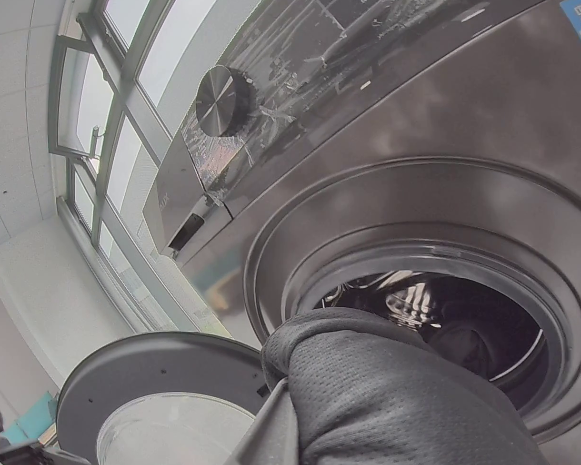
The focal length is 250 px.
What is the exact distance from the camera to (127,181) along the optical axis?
190.5 cm

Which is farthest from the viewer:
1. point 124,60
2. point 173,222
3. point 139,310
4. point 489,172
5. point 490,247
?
point 139,310

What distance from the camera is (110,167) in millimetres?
1987

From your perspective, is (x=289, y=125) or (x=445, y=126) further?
(x=289, y=125)

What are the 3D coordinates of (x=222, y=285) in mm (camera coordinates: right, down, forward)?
(-96, 73, 338)

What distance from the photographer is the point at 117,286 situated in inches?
122.57

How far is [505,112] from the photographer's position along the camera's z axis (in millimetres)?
102

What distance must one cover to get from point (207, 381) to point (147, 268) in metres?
2.456

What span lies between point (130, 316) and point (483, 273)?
13.031ft

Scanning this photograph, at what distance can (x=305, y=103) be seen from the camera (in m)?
0.158

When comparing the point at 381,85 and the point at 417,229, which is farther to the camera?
the point at 417,229

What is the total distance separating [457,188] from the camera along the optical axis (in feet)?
0.459

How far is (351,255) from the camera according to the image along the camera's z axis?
21.0 centimetres

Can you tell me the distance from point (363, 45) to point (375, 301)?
0.563 metres

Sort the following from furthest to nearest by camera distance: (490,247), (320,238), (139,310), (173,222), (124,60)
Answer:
(139,310) > (124,60) > (173,222) > (320,238) > (490,247)

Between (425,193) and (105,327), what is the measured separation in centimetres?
400.4

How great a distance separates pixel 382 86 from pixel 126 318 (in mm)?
3989

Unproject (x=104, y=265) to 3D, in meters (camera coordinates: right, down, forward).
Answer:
(-2.724, 0.439, 3.108)

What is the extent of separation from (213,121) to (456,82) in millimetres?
178

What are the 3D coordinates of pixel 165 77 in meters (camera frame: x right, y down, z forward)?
(-0.722, -0.897, 1.220)

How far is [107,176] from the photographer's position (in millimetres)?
2075

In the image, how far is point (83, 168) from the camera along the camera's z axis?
225.5 cm

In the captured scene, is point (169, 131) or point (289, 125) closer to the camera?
point (289, 125)
